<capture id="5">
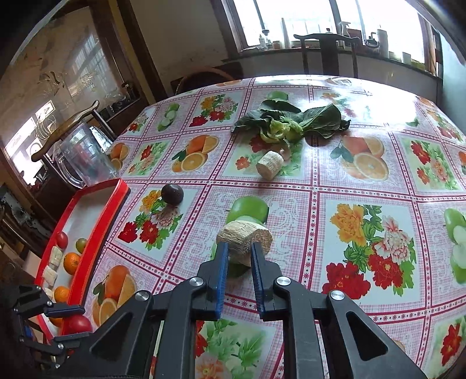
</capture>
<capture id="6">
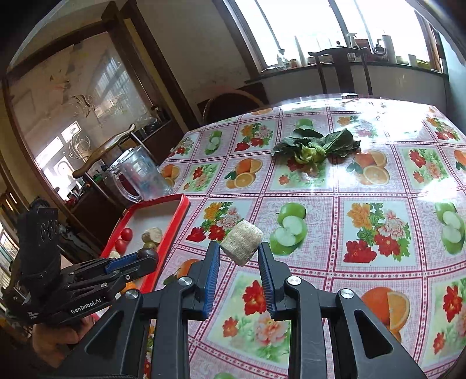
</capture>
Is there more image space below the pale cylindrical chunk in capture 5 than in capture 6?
yes
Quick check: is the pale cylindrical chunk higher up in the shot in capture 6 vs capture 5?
no
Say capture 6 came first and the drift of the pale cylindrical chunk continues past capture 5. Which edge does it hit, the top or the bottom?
the top
